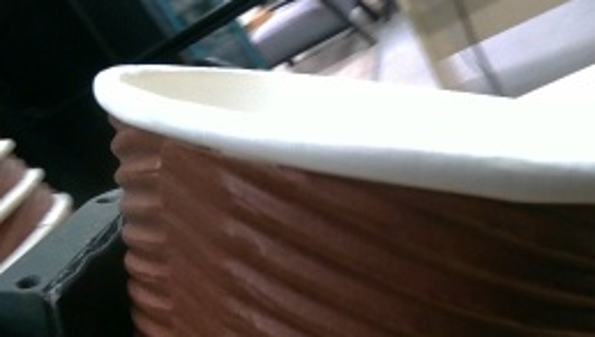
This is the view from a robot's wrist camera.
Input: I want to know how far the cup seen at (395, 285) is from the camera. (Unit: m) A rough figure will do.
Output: 0.05 m.
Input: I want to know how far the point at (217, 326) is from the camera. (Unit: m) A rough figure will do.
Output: 0.06 m.
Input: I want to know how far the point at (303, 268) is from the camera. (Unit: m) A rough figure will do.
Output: 0.05 m.
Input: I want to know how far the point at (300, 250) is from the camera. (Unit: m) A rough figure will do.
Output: 0.05 m.
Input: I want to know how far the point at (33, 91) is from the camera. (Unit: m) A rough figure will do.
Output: 1.37 m.
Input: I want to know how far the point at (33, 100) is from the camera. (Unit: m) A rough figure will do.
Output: 1.38 m.
